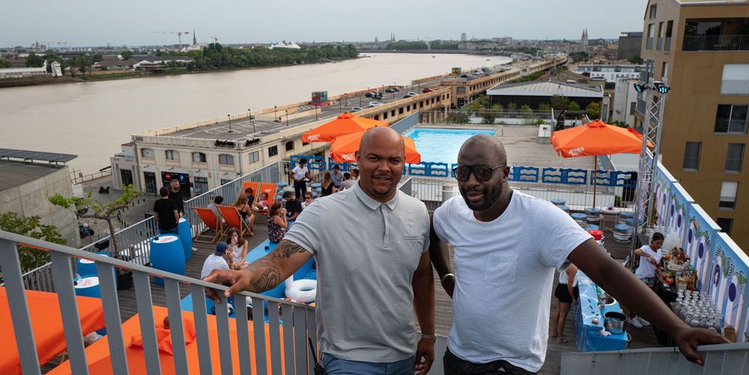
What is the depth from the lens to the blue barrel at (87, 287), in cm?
530.9
